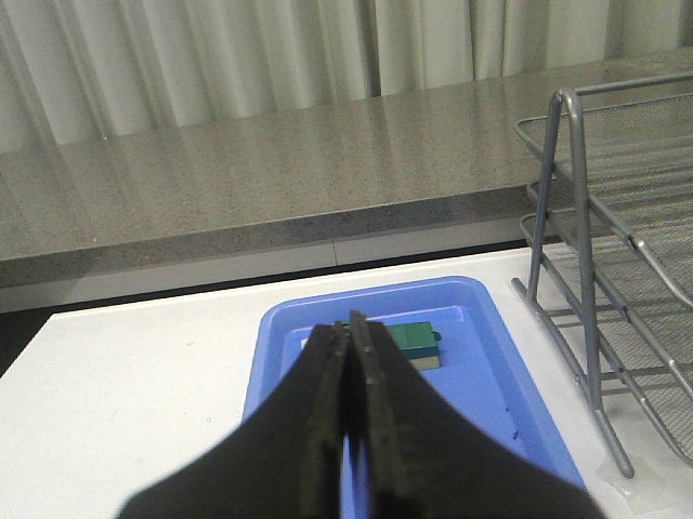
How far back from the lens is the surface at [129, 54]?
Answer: Somewhere near 1.240 m.
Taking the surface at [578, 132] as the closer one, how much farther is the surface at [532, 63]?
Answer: Roughly 0.855 m.
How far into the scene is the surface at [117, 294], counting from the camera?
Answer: It's roughly 0.766 m from the lens.
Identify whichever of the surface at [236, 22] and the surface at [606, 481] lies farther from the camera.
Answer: That would be the surface at [236, 22].
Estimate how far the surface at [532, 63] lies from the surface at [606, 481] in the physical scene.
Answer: Best guess: 1.057 m.
